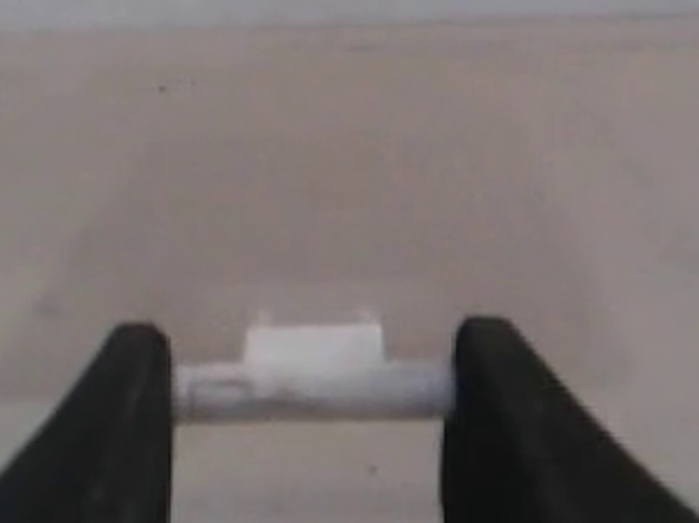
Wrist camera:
farther object (the point at column 104, row 514 | the point at column 660, row 12) ... The point at column 660, row 12
straight-line distance the point at column 104, row 514 to the point at column 648, row 3 ... 0.062 metres
range to the point at column 662, row 17 ... 0.102 metres
the point at column 648, row 3 camera depth ... 0.101 metres
